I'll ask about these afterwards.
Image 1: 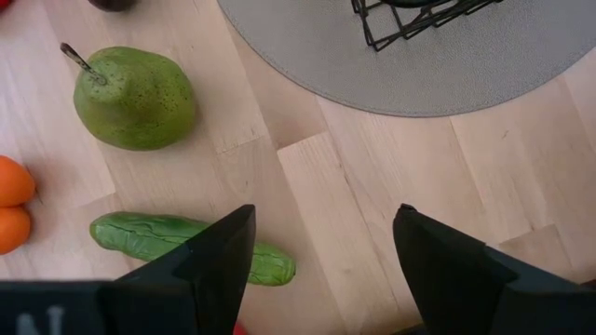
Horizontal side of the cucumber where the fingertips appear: right
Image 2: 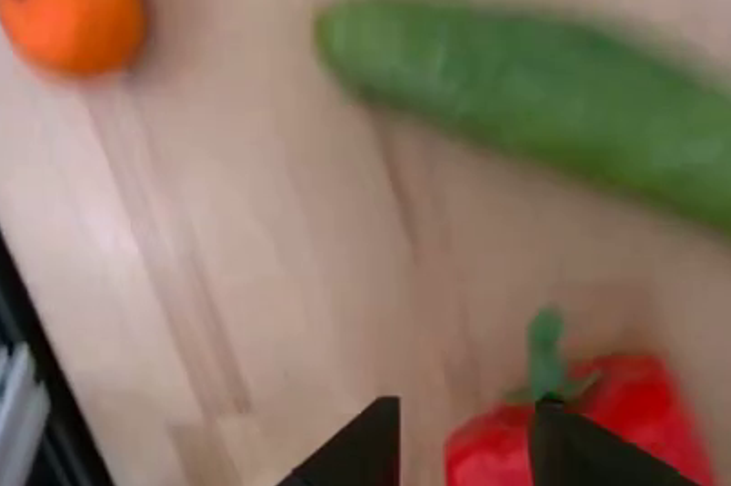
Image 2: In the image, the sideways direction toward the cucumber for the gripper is right.
